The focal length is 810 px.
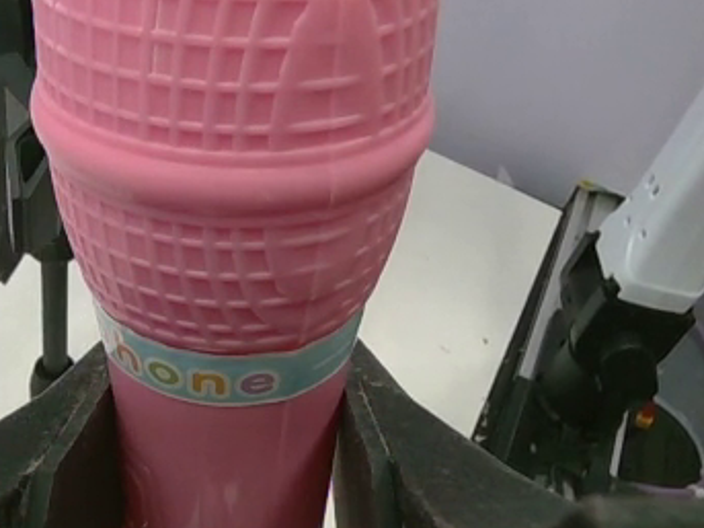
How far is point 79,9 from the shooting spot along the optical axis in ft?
0.24

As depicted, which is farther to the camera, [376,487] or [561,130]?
[561,130]

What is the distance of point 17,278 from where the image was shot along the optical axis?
590 millimetres

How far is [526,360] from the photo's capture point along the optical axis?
664mm

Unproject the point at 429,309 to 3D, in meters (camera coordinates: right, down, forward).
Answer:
(0.064, 0.038, 0.685)

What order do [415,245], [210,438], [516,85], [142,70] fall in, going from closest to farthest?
[142,70], [210,438], [415,245], [516,85]

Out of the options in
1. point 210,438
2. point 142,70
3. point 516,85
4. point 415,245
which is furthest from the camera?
point 516,85

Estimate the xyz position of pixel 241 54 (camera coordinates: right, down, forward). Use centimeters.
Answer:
(-1.0, -1.9, 7.3)

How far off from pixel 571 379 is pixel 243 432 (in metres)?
0.51

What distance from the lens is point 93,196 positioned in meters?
0.08

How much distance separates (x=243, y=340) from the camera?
94 mm

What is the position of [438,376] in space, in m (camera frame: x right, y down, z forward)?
(0.065, 0.087, 0.633)

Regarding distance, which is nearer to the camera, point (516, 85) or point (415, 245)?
point (415, 245)

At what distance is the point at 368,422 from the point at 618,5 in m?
0.74

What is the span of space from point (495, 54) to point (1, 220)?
1.962ft

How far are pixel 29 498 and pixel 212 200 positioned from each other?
0.114 feet

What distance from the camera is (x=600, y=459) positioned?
1.983ft

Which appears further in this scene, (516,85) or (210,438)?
(516,85)

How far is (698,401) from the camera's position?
69.3cm

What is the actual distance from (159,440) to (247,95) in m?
0.05

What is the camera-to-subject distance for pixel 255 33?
0.07m

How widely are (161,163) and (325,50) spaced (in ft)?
0.06

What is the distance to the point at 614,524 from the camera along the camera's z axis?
0.119ft
